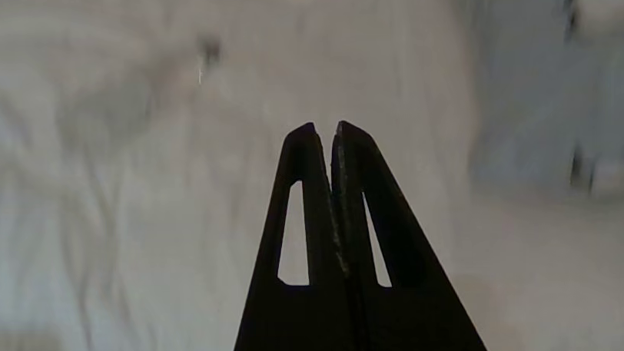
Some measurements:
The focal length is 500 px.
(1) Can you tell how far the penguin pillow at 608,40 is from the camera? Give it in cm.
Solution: About 37.2 cm.
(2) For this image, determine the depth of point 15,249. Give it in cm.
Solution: About 45.7 cm.
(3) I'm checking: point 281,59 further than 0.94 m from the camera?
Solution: No.
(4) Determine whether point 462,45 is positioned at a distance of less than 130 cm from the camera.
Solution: Yes.
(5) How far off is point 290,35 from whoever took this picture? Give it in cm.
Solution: About 70.8 cm.
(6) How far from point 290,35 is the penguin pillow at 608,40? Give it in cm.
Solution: About 43.2 cm.
